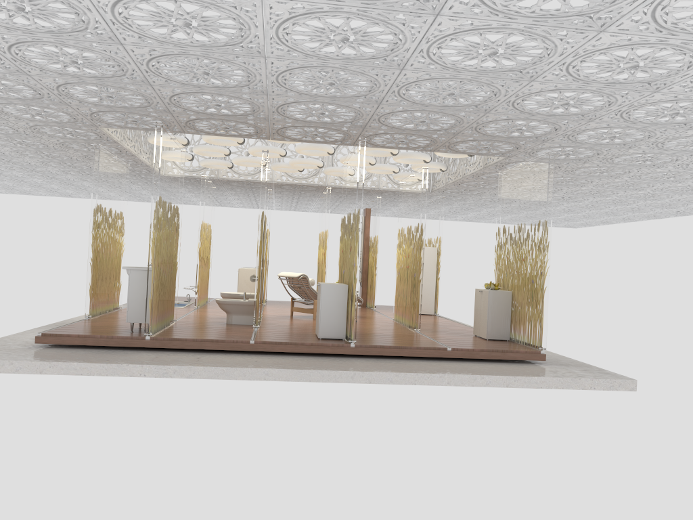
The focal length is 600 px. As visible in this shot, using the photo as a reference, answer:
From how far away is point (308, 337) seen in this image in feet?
26.3

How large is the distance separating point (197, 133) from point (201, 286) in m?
3.95

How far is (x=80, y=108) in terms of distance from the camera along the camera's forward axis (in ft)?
24.9

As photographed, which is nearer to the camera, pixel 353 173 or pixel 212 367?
pixel 212 367

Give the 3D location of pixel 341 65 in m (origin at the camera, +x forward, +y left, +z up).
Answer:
(5.44, 0.05, 1.76)

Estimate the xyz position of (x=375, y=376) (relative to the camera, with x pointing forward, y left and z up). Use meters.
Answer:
(6.59, -0.32, -1.28)

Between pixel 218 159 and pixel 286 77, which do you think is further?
pixel 218 159

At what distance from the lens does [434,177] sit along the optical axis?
548 inches

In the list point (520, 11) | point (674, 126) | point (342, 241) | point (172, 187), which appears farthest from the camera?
point (342, 241)

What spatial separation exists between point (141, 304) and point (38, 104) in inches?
110

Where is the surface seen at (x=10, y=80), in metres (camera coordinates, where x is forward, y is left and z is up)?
(6.46, 3.62, 1.94)

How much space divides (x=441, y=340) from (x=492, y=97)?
357 cm

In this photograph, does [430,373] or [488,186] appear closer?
[430,373]

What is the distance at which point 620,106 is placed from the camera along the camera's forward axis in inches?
248

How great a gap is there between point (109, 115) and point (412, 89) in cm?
425

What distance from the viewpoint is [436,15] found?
4308 millimetres

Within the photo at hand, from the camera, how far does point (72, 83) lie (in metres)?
6.47

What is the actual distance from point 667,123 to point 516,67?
2.71 m

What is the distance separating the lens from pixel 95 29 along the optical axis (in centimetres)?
488

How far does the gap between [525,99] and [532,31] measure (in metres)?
1.82

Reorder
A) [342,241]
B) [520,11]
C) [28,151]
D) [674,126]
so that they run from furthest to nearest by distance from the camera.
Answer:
[28,151] > [342,241] > [674,126] > [520,11]

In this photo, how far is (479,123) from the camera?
24.0 feet

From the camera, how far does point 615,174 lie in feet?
34.1
